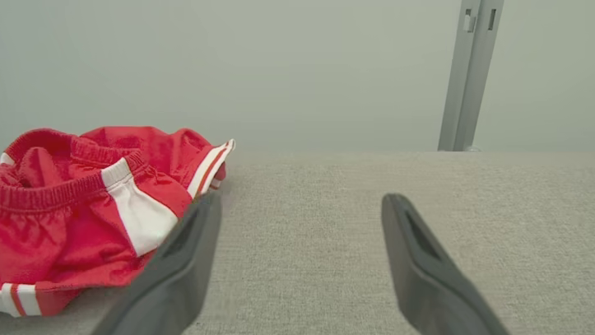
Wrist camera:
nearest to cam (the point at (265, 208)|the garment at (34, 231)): The garment at (34, 231)
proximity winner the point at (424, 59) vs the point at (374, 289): The point at (374, 289)
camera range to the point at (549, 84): 638 millimetres
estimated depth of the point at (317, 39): 603 millimetres
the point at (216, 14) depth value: 590 millimetres
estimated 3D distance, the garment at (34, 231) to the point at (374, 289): 224 millimetres
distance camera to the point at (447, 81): 634 millimetres
